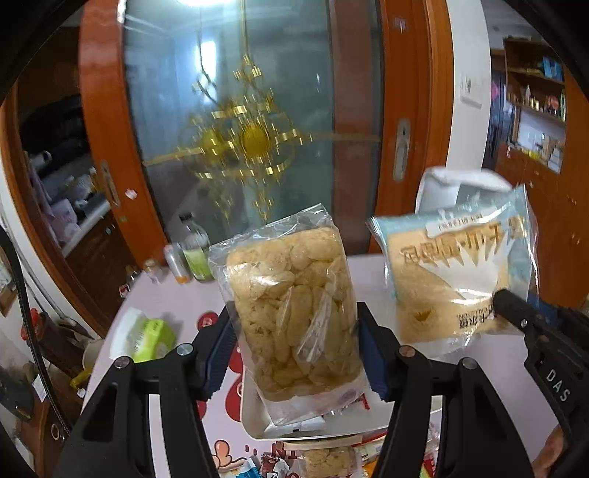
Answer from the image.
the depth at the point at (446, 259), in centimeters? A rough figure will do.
14cm.
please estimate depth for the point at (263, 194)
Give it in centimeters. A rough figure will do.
55cm.
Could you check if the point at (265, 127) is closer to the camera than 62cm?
Yep.
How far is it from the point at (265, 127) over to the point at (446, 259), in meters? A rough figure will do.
0.45m.
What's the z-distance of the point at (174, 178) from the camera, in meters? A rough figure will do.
0.51m.
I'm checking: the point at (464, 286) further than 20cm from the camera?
Nope.
